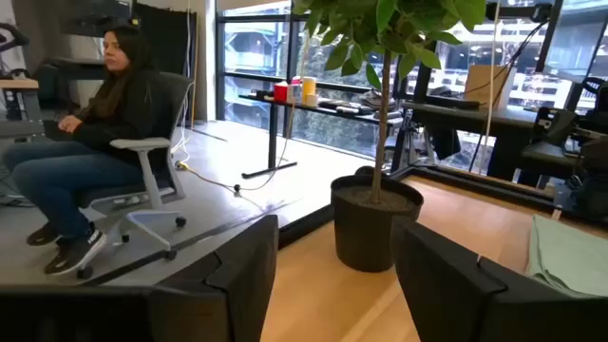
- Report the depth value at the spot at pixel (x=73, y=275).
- approx. 1.34 metres
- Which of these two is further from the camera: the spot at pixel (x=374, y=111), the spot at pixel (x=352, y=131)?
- the spot at pixel (x=352, y=131)
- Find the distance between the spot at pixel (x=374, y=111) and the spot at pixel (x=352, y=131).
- approx. 1.41 metres
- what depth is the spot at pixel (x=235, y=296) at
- approx. 0.06 metres
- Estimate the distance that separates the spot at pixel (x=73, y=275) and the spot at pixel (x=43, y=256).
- approx. 0.28 metres
